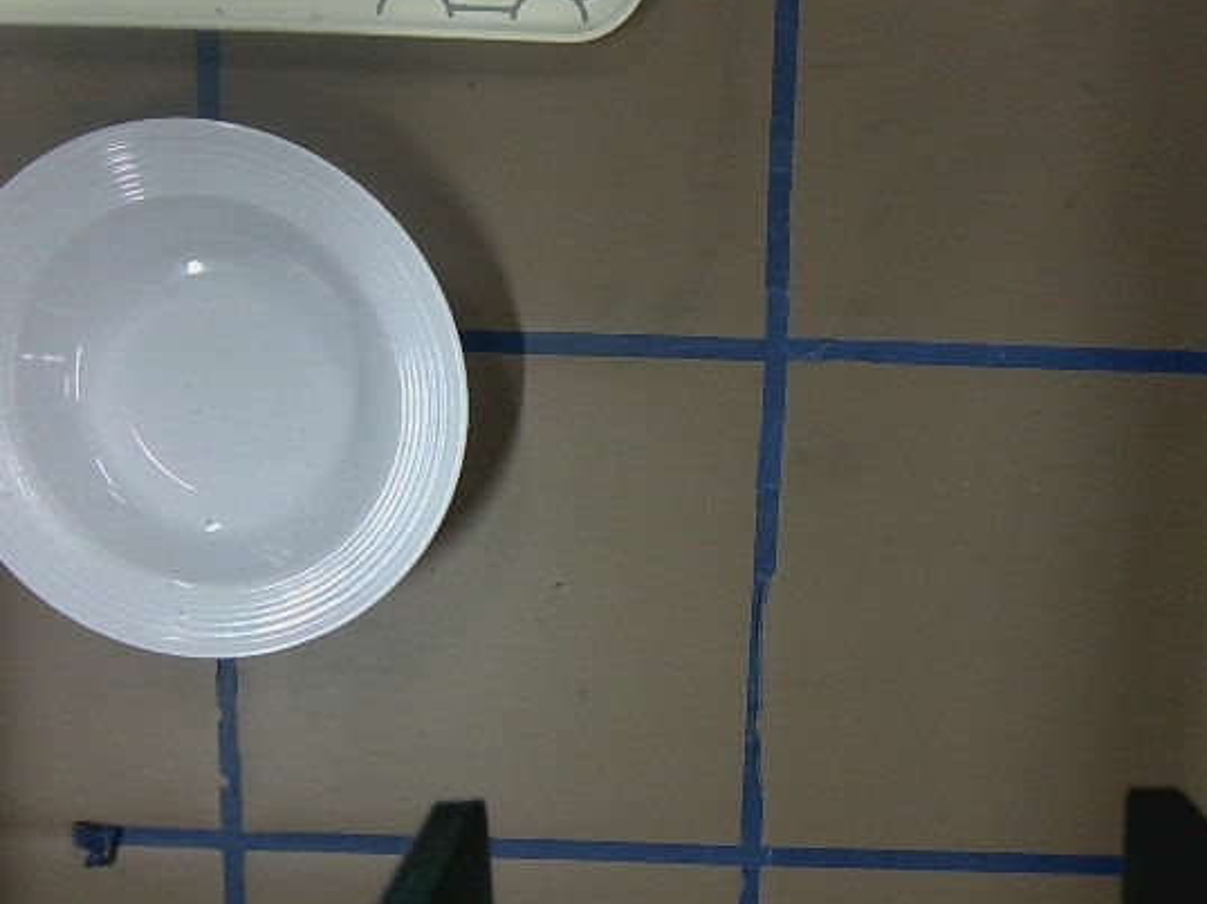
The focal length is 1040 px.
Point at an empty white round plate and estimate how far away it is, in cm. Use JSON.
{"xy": [214, 384], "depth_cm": 45.0}
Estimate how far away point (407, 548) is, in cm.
44.0
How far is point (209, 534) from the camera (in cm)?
45.4
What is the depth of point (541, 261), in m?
0.448
